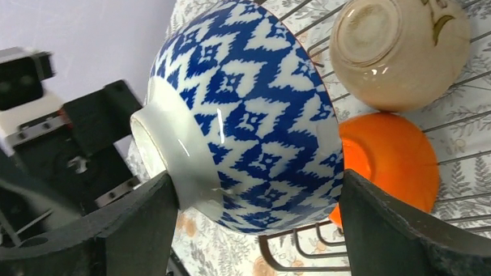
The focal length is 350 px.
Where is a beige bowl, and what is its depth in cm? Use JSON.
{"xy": [399, 40], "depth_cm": 25.7}
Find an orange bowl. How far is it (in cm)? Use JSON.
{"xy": [390, 155], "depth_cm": 27.5}
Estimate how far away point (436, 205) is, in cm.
30.7
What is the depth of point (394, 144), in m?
0.280
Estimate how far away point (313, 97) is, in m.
0.118
